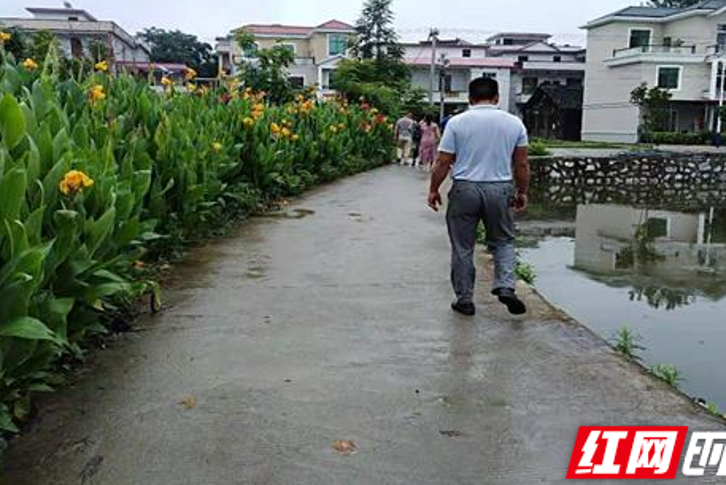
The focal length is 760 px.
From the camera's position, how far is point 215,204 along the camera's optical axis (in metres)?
7.77

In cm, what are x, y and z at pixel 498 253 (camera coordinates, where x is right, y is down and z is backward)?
(87, 7, -486)

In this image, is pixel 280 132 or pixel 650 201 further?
pixel 650 201

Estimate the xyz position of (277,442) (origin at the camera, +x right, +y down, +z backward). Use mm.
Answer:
(-331, 773, -2945)

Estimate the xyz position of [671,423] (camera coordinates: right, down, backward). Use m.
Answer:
(1.31, 0.77, -3.23)

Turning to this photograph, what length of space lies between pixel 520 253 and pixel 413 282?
4.73 m

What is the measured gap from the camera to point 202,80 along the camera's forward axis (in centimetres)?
1088

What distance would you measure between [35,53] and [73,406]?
4.91 m

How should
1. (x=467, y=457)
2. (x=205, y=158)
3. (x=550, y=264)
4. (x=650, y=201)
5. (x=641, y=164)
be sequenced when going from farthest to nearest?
(x=641, y=164), (x=650, y=201), (x=550, y=264), (x=205, y=158), (x=467, y=457)

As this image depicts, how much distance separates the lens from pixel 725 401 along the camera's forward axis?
4.87m

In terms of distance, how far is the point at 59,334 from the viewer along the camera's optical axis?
3.14 m

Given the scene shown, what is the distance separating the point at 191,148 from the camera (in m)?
6.47

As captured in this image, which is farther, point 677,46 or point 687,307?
point 677,46

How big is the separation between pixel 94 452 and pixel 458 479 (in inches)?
53.0

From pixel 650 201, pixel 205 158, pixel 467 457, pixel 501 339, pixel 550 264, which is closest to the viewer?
pixel 467 457

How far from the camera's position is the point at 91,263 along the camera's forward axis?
11.4ft

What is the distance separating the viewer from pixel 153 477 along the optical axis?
2.67m

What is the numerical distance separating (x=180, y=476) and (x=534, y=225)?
11695mm

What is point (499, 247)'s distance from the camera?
4857mm

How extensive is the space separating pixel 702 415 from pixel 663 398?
0.66 ft

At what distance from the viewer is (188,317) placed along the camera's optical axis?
4.68 metres

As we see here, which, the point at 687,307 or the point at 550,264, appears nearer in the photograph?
the point at 687,307

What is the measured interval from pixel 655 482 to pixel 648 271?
23.6 feet
